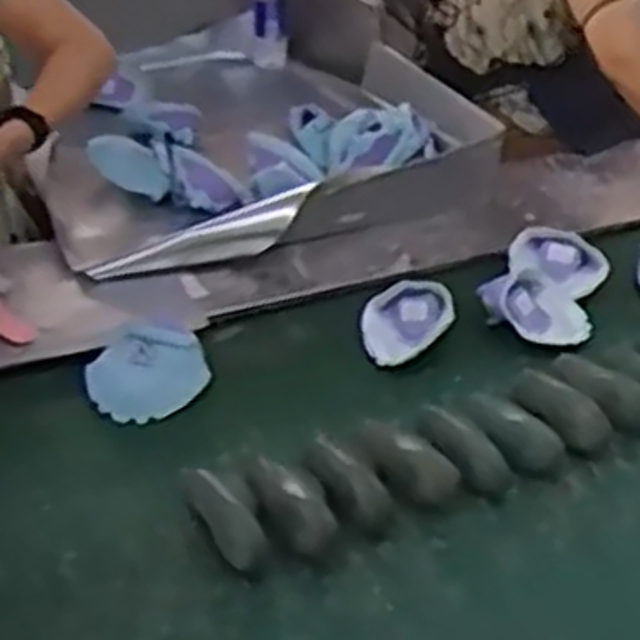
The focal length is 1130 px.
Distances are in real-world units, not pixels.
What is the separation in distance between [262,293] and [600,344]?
0.45 m

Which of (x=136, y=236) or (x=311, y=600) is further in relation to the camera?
(x=136, y=236)

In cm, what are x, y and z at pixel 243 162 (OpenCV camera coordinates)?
(-11.6, -23.9, 170.5)

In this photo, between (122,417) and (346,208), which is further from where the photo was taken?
(346,208)

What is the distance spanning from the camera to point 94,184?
1.69 metres

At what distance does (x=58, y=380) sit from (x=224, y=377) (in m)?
0.20

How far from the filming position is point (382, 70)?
2.01 metres

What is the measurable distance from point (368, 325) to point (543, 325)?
0.23m

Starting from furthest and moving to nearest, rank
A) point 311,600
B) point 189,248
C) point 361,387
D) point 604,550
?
point 189,248
point 361,387
point 604,550
point 311,600

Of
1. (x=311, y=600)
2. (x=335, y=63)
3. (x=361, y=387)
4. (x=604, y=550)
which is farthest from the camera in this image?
(x=335, y=63)

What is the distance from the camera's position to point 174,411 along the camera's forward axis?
4.341ft

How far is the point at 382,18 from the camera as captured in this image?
6.902 ft

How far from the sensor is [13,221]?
1.75 meters

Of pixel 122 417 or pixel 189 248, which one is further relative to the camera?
pixel 189 248

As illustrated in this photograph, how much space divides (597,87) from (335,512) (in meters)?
1.04

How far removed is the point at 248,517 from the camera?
3.751ft

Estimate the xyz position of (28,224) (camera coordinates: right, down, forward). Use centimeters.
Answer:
(-45.0, -14.8, 175.3)

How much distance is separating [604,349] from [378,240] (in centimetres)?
38.5

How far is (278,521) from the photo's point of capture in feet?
3.72

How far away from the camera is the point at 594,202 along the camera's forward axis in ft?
6.08

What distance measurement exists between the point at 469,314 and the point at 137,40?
119.9cm

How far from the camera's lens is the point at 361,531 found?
116.6 cm

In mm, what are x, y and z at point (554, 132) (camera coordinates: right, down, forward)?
(415, -332, 1982)
